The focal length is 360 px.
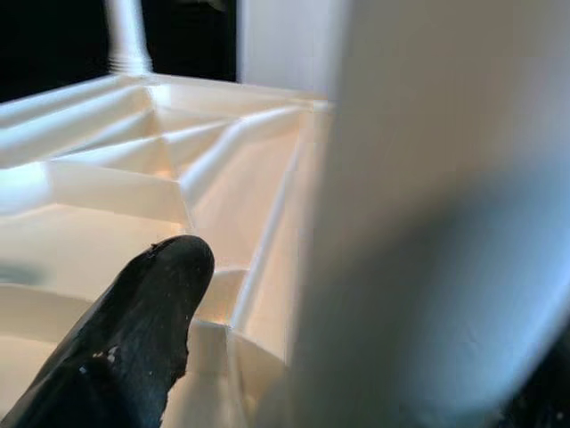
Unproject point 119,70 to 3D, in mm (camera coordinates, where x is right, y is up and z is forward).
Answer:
(-213, 179, 464)

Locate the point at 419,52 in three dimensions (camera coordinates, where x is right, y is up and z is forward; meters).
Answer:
(0.017, 0.020, 0.045)

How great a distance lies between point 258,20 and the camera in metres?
0.548

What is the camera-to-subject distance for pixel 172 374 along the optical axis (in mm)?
72

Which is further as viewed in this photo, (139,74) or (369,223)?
(139,74)

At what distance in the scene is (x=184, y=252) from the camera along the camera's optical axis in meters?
0.082

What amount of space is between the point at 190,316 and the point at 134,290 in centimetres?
2.3

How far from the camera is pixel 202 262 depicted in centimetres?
9.2

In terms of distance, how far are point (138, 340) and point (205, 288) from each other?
0.033 m

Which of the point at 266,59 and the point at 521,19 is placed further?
the point at 266,59

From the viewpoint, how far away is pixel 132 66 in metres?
0.467

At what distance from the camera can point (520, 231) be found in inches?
1.82

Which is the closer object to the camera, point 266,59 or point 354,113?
point 354,113

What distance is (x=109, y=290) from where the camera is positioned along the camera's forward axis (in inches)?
2.94

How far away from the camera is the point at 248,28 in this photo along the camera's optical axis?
1.833 feet

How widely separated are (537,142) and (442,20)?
0.018 meters

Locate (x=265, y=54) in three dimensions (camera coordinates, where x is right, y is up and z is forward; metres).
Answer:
(-0.030, 0.242, 0.564)

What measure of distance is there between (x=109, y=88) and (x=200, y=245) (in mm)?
412

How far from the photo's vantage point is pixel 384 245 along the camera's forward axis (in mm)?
57
